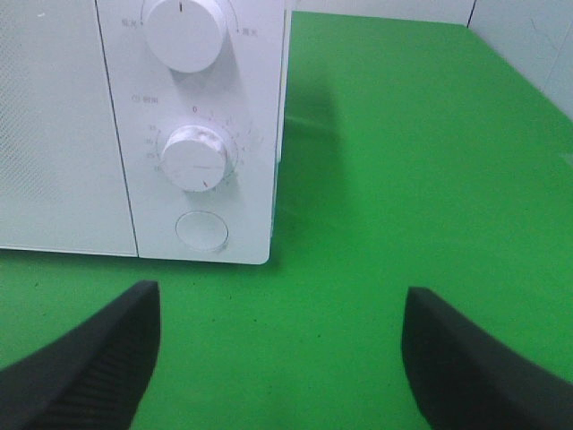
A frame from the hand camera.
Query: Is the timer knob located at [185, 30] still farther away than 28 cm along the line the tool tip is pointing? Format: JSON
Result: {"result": false}
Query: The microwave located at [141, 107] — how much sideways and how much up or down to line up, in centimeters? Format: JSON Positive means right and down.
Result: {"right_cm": -7.9, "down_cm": -3.0}
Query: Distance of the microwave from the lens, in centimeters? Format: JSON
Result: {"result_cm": 25.4}
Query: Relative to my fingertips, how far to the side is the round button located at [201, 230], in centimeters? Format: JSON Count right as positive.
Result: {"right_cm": -5.4}
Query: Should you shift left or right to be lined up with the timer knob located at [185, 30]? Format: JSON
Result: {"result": "left"}
